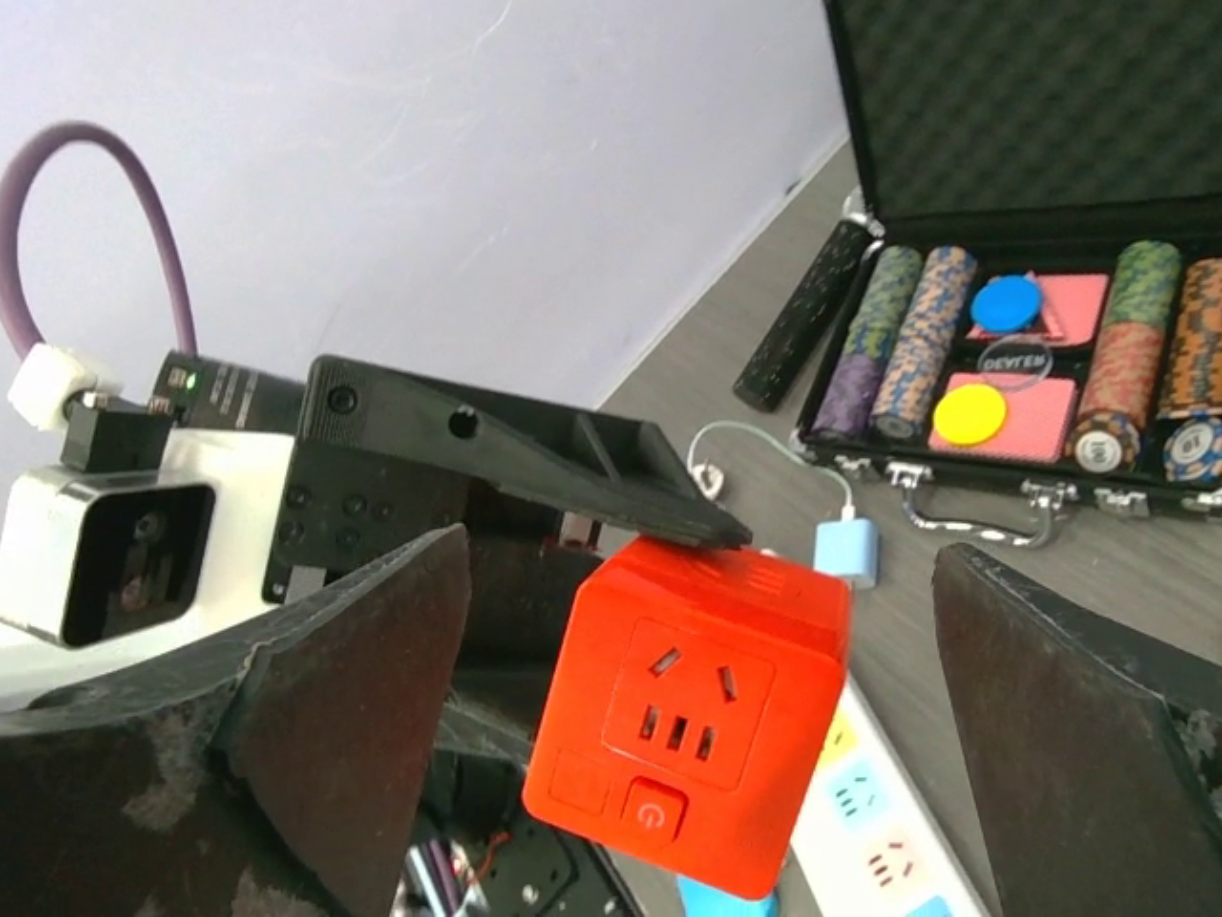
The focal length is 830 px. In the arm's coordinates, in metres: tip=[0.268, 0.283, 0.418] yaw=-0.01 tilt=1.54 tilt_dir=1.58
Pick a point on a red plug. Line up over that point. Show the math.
Red plug: at (707, 639)
Spot straight below the gripper: (772, 624)
Offset right in the image ≈ -0.012 m
Offset up in the image ≈ -0.002 m
Image right, in the arm's axes = (cos(yaw), sin(yaw)) = (cos(-0.01), sin(-0.01)) = (1.000, -0.010)
Image up, in the arm's axes = (-sin(yaw), cos(yaw)) = (0.010, 1.000)
Move = offset right × image right + offset up × image up = -0.012 × (1.000, -0.010) + (-0.002) × (0.010, 1.000) = (-0.012, -0.002) m
Target = tip + move = (0.268, 0.283) + (-0.012, -0.002) = (0.256, 0.281) m
Length of the move = √((-0.012)² + (-0.002)²) = 0.012 m
Already lined up (within 0.02 m)? 0.012 < 0.02, so yes
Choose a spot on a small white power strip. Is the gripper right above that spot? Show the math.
Small white power strip: at (869, 849)
Spot straight below the gripper: (772, 624)
Offset right in the image ≈ -0.097 m (measured in the arm's xy plane; from this camera angle, the point appears right of the landing spot)
Offset up in the image ≈ 0.030 m (measured in the arm's xy plane; from this camera angle, the point appears below the landing spot)
Image right, in the arm's axes = (cos(yaw), sin(yaw)) = (cos(-0.01), sin(-0.01)) = (1.000, -0.010)
Image up, in the arm's axes = (-sin(yaw), cos(yaw)) = (0.010, 1.000)
Move = offset right × image right + offset up × image up = -0.097 × (1.000, -0.010) + 0.030 × (0.010, 1.000) = (-0.097, 0.031) m
Target = tip + move = (0.268, 0.283) + (-0.097, 0.031) = (0.171, 0.314) m
Length of the move = √((-0.097)² + 0.031²) = 0.102 m
Lined up (within 0.02 m)? 0.102 ≥ 0.02, so no
